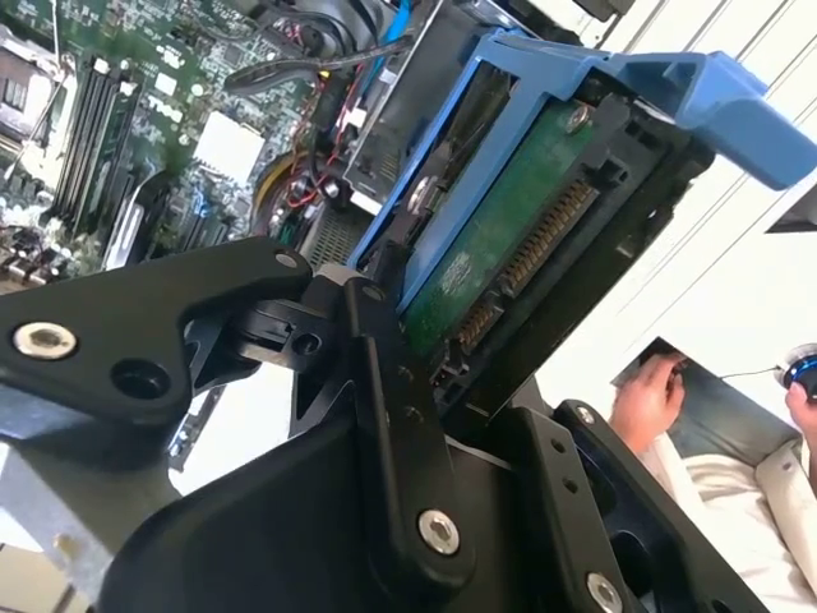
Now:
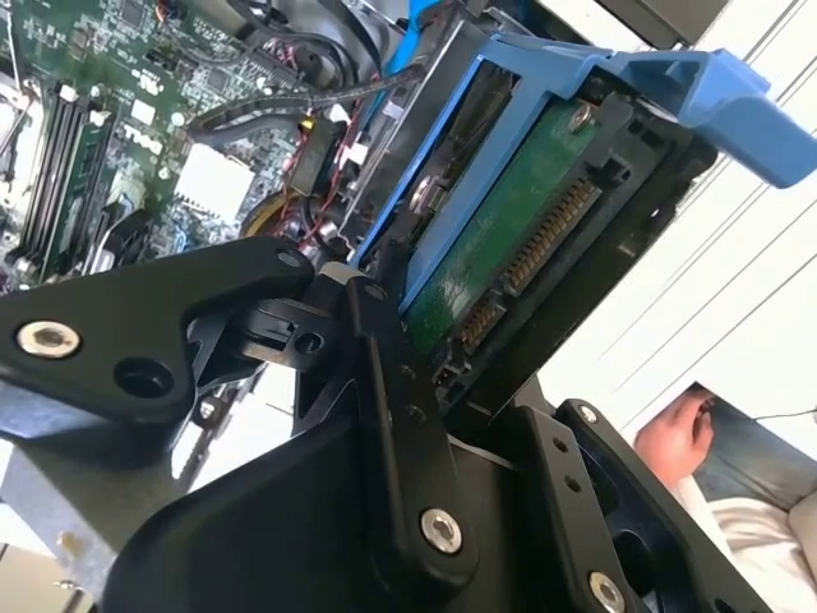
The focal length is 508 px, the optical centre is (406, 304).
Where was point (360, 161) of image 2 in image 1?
[359, 124]
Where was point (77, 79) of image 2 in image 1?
[107, 54]
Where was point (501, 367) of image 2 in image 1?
on the gripper
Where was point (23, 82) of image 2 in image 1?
[61, 57]
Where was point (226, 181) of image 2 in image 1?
[239, 148]
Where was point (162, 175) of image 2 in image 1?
[182, 141]
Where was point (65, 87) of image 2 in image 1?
[99, 60]
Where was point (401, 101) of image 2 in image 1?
[395, 69]
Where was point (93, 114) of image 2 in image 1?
[123, 84]
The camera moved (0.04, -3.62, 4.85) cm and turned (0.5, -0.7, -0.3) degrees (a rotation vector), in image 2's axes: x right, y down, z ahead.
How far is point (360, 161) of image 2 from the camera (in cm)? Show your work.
Same point in image 1: (359, 124)
Lens distortion: small
Without the rotation = (359, 124) rotated by (-0.5, 0.7, 0.3) degrees = (366, 129)
Parallax in y = 129 - 161 = -32 px
Pixels from centre = 129 - 304 = -175 px
Depth = (focal length * move down - pixels from centre * move ahead) / parallax = (508 * (-3.62) - (-175) * 4.85) / (-32) = (-1838.96 - (-848.75)) / (-32) = -990.21 / (-32) = 30.9 cm
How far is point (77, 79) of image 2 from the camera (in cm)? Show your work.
Same point in image 1: (107, 54)
Lens distortion: small
Without the rotation = (107, 54) rotated by (-0.5, 0.7, 0.3) degrees = (118, 60)
Parallax in x = 118 - 77 = 41 px
Pixels from centre = 118 - 406 = -288 px
Depth = (focal length * move right - pixels from centre * move ahead) / parallax = (508 * 0.04 - (-288) * 4.85) / 41 = (20.32 - (-1396.8)) / 41 = 1417.12 / 41 = 34.6 cm
